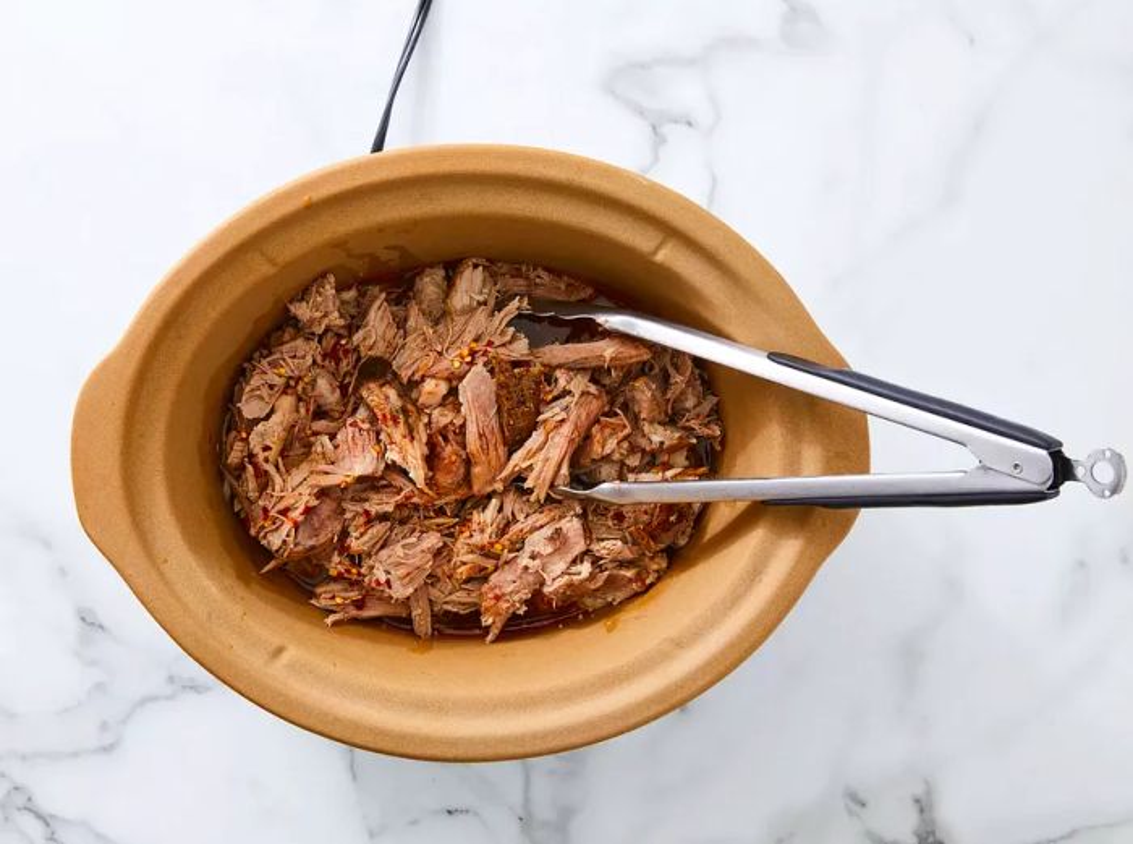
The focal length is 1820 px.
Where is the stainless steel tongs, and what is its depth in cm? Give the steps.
Pixel: (879, 399)
Endpoints: (530, 311), (1122, 486)
Apparent size = √((1122 - 530)² + (486 - 311)²) = 617 px
True size ≈ 26.1 cm
Distance = focal length × true size / apparent size = 1820 × 26.1 / 617 = 77.0 cm
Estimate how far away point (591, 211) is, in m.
0.798
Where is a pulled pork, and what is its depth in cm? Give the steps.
Pixel: (458, 452)
Endpoints: (225, 438), (706, 462)
Apparent size = √((706 - 225)² + (462 - 438)²) = 482 px
True size ≈ 22.6 cm
Distance = focal length × true size / apparent size = 1820 × 22.6 / 482 = 85.3 cm
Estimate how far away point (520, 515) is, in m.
0.861
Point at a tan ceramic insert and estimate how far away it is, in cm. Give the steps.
Pixel: (384, 664)
Endpoints: (73, 457), (863, 457)
Apparent size = 863 - 73 = 790 px
True size ≈ 34.6 cm
Distance = focal length × true size / apparent size = 1820 × 34.6 / 790 = 79.7 cm
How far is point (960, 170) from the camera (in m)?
0.964
